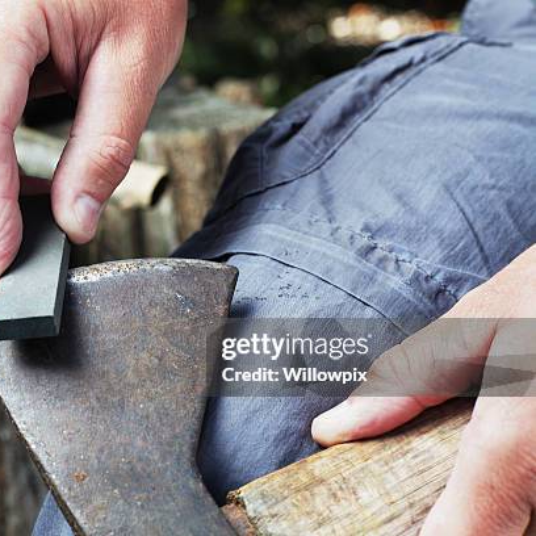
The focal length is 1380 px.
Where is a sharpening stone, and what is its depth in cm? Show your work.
Position in the image: (33, 277)
Endpoints: (22, 338), (49, 196)
Size in the image = sqrt((49 - 22)^2 + (338 - 196)^2) = 145 px
Physical size: about 5.0 cm
Distance = focal length * physical size / size in the image = 1380 * 5.0 / 145 = 47.6 cm
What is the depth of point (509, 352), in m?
0.451
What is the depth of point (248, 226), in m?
0.542
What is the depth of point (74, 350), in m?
0.474
